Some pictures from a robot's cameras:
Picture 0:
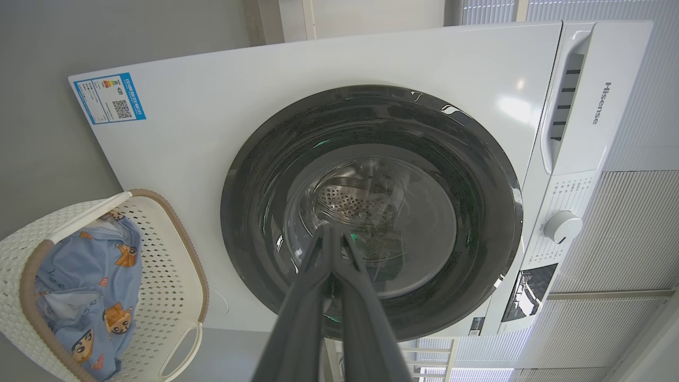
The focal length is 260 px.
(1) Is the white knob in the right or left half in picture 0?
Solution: right
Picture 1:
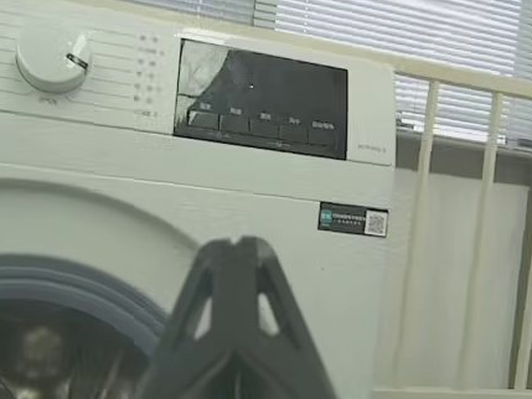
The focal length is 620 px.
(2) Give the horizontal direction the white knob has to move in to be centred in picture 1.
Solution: right
